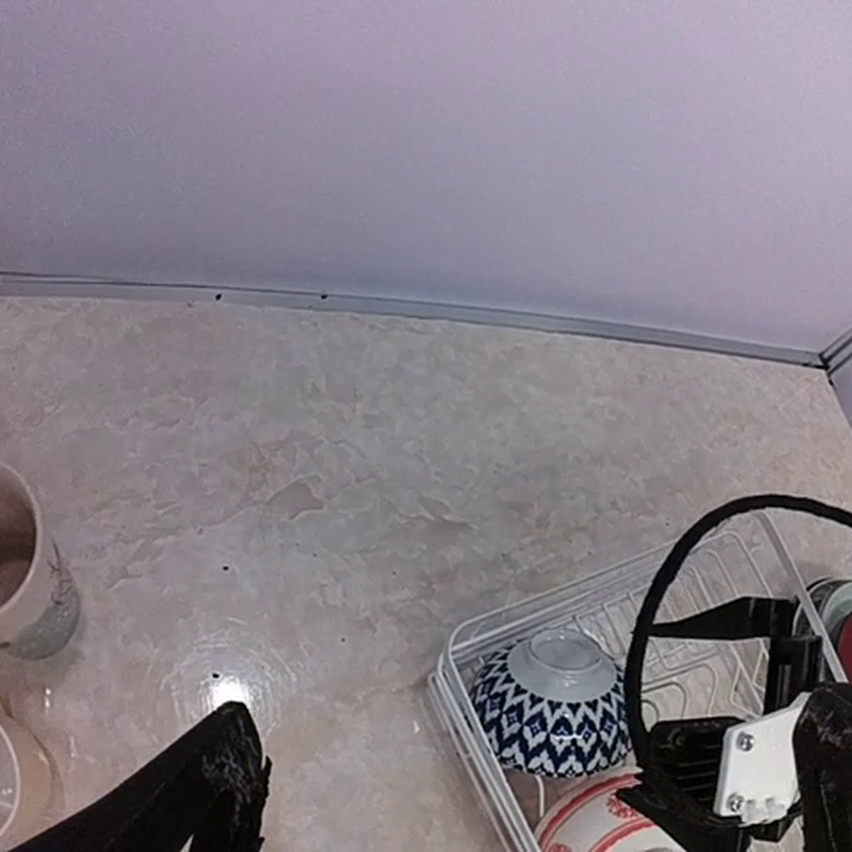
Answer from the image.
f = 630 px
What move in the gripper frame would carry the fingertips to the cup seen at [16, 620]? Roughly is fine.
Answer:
Shift 10 inches to the left, 4 inches down and 4 inches forward.
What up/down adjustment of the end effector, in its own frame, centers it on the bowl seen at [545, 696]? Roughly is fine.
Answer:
Move the gripper 8 inches down.
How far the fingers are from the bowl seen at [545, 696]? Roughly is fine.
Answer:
The bowl seen at [545, 696] is 11 inches away.
